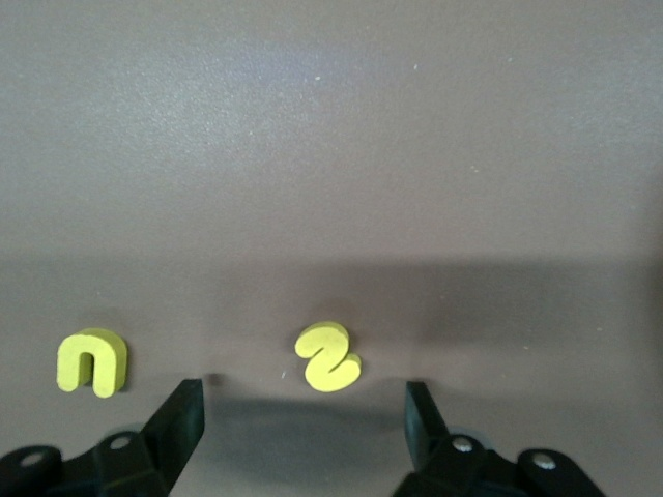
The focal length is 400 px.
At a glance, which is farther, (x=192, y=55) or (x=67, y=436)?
(x=67, y=436)

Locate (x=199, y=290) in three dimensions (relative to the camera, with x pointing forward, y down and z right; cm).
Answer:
(15.4, 1.6, -5.2)

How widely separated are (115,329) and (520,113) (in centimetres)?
17.3

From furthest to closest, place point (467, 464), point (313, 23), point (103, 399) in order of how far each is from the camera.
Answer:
point (103, 399) > point (313, 23) > point (467, 464)

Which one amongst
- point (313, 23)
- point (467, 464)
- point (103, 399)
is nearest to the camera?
point (467, 464)

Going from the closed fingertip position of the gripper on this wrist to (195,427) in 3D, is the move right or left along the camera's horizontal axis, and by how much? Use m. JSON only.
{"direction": "left", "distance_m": 0.039}

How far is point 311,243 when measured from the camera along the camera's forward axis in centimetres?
14.9

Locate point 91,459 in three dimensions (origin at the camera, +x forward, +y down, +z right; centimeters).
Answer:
(10.5, 5.6, -6.4)

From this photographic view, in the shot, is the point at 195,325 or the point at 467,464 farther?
the point at 195,325

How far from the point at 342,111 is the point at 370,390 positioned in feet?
0.346

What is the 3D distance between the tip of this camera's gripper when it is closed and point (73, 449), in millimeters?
102

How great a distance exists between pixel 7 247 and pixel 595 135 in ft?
0.736

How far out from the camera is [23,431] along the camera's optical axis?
16.7 centimetres

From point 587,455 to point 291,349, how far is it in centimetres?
12.1

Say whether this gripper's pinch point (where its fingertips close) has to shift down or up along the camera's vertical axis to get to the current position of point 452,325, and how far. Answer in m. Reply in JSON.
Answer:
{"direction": "up", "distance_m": 0.031}

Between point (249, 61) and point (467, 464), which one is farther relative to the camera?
point (249, 61)

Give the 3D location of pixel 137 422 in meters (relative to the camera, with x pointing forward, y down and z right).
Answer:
(0.163, 0.071, -0.081)

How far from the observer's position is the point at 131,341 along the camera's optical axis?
0.159 meters

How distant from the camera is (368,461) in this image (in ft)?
0.520

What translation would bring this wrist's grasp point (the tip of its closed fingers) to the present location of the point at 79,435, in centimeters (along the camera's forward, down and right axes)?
(0.2, 1.7, -9.5)

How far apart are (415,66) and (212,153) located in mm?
79

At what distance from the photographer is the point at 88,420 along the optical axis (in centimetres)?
16.4

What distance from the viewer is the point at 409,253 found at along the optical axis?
0.147 metres

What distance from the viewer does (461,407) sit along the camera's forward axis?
0.503ft

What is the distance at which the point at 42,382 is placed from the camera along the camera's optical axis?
0.536ft

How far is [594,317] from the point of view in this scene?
0.478ft

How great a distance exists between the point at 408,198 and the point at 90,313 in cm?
13.2
